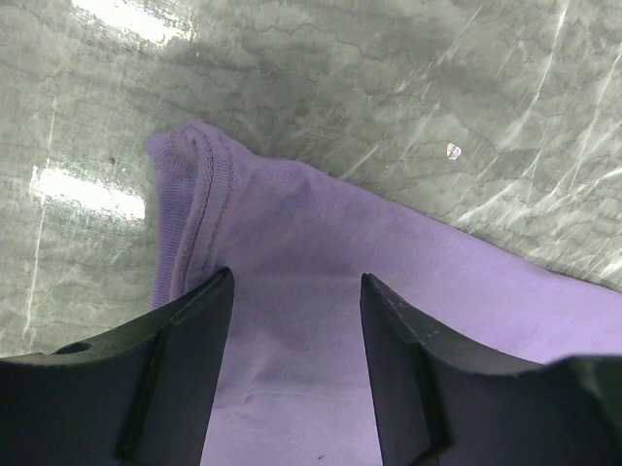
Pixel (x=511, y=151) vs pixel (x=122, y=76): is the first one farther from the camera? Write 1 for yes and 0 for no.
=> 1
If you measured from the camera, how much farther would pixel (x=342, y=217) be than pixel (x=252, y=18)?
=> About 1.2 in
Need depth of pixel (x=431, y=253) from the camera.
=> About 6.6 in
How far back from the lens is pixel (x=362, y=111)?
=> About 5.5 in
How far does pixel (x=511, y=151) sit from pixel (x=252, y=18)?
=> About 4.6 in
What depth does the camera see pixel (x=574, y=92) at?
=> About 6.2 in
